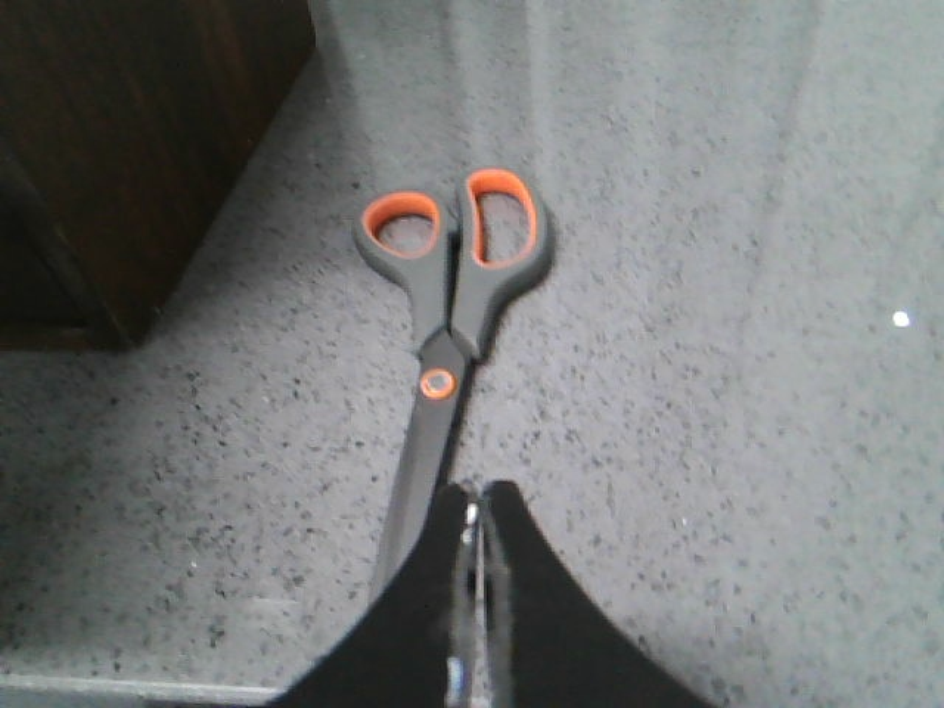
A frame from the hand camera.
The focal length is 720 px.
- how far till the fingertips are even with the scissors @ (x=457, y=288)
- 0.152 metres.
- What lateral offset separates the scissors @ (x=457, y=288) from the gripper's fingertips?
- 0.006 metres to the left.
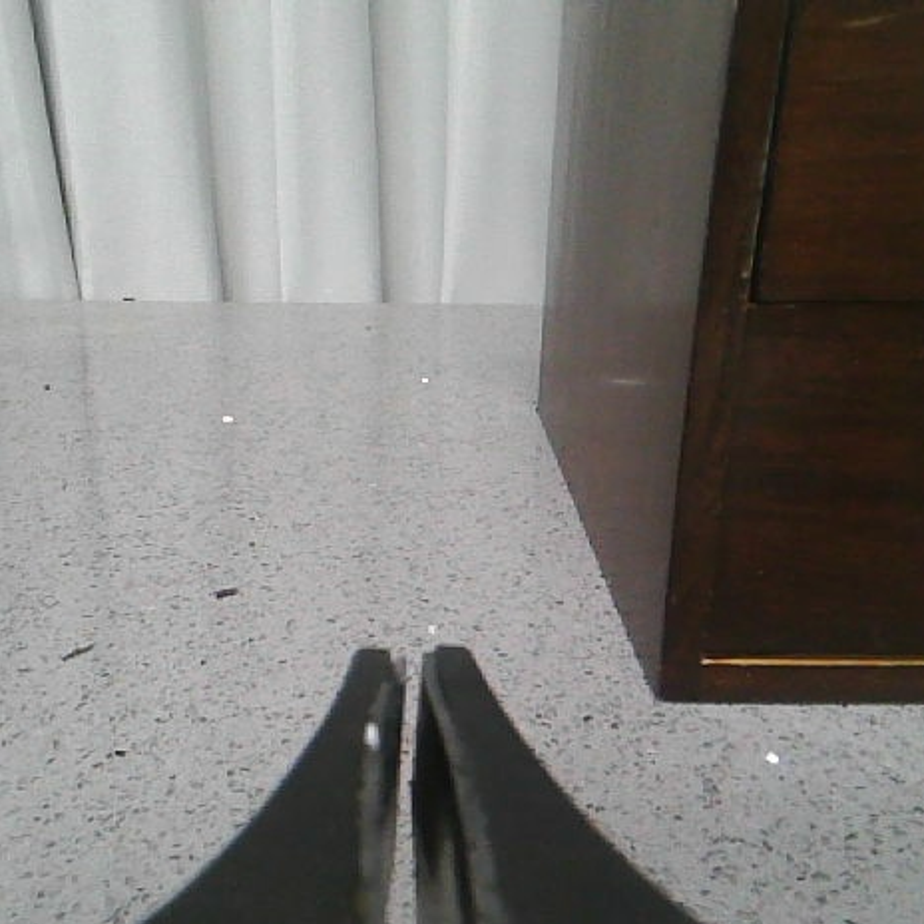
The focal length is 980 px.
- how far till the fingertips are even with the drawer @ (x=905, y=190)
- 0.138 metres.
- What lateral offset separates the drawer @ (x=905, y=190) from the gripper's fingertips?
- 0.117 metres to the right.
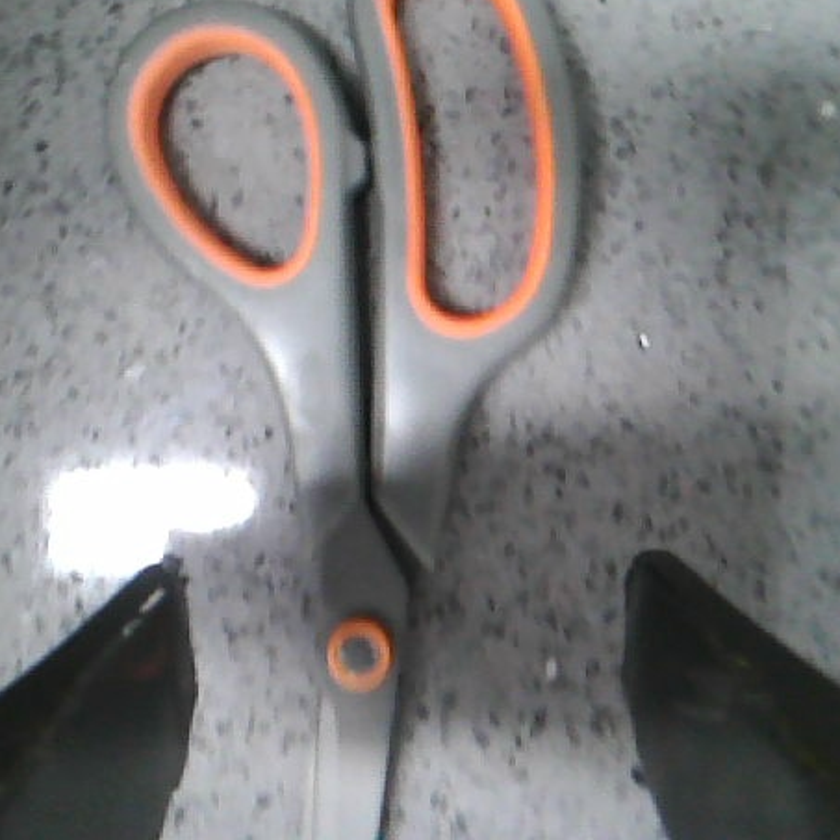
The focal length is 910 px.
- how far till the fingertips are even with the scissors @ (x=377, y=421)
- 0.042 metres.
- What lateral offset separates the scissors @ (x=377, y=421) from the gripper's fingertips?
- 0.005 metres to the left.
